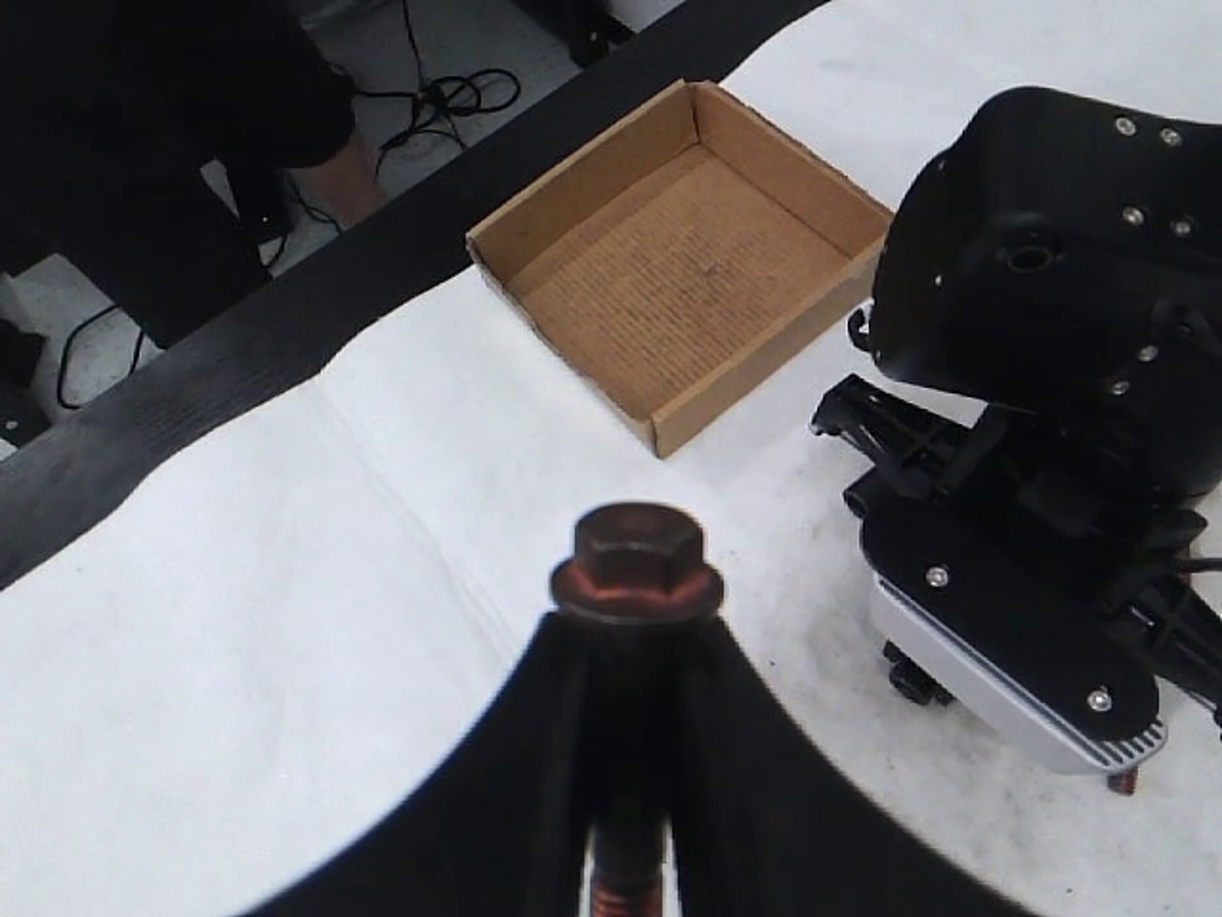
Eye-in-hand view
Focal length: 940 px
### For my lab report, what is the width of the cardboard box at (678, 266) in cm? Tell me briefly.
The width of the cardboard box at (678, 266) is 16.3 centimetres.

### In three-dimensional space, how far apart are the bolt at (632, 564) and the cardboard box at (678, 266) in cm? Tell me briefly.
The estimated distance from the cardboard box at (678, 266) to the bolt at (632, 564) is 40.9 centimetres.

